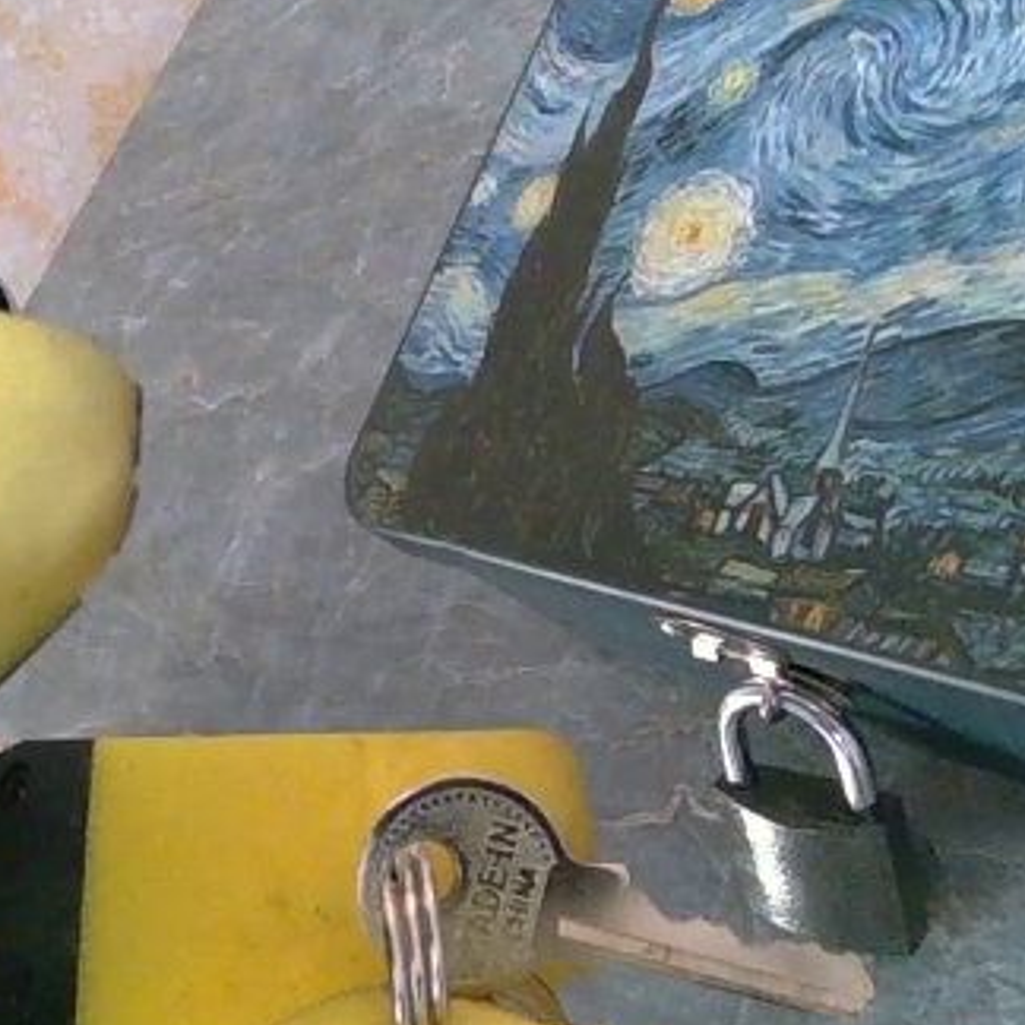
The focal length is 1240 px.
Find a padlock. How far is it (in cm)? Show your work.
Pixel: (839, 858)
Edge pixels: (744, 842), (895, 794)
Size in the image = √((895 - 744)² + (842 - 794)²) = 158 px
True size ≈ 2.6 cm
Depth = focal length × true size / size in the image = 1240 × 2.6 / 158 = 20.4 cm
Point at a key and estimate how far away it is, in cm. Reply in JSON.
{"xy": [529, 909], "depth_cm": 9.8}
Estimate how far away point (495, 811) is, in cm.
10.2
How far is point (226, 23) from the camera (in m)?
0.55
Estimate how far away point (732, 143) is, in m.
0.20
